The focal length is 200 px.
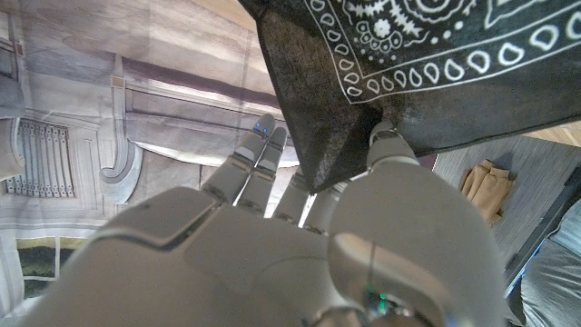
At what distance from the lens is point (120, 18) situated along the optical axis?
0.474 meters

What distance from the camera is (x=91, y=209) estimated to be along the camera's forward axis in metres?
0.584

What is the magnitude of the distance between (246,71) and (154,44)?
0.232 metres

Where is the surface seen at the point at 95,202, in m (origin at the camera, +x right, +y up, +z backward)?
(-0.572, -0.084, -0.581)

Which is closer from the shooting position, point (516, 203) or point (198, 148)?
point (198, 148)

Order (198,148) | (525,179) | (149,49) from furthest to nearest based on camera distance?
(525,179), (198,148), (149,49)

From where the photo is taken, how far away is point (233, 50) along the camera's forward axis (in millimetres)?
583

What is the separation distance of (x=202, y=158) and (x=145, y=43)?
11.83 inches

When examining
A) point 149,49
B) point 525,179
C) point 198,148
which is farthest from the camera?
point 525,179

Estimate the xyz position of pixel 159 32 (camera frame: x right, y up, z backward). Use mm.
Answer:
(-338, 320, -505)

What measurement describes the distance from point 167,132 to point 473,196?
2.060 meters

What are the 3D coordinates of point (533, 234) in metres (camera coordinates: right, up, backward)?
(1.730, -0.430, -1.462)

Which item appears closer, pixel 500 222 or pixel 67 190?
pixel 67 190

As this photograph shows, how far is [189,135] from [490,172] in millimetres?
2020

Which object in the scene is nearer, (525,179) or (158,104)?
(158,104)

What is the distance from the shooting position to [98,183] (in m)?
0.568

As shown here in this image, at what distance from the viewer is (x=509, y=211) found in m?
1.536

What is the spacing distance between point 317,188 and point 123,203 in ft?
2.321

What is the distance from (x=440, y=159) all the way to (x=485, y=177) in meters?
0.363

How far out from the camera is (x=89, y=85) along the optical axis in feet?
1.615

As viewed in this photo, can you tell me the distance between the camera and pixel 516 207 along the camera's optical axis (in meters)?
1.516

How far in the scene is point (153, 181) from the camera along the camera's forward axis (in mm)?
610

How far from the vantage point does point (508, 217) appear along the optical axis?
1.539 m
